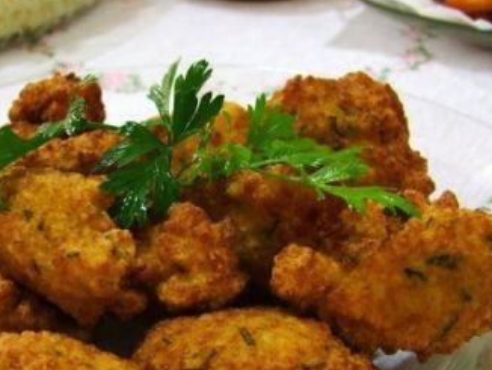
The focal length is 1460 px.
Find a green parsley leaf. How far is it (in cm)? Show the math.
Position in the image: (293, 156)
Endpoints: (202, 147), (417, 210)
Size in the image = √((417 − 202)² + (210 − 147)²) = 224 px
Real size ≈ 6.4 cm
Distance = focal length × real size / size in the image = 1460 × 6.4 / 224 = 41.7 cm
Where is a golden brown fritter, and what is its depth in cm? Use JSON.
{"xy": [420, 281], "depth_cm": 39.3}
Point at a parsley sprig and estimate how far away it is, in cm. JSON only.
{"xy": [210, 160], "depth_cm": 42.1}
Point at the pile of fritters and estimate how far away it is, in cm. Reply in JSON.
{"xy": [202, 286], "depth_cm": 40.1}
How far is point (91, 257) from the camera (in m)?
0.40
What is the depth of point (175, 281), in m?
0.40
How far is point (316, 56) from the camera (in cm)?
69.0
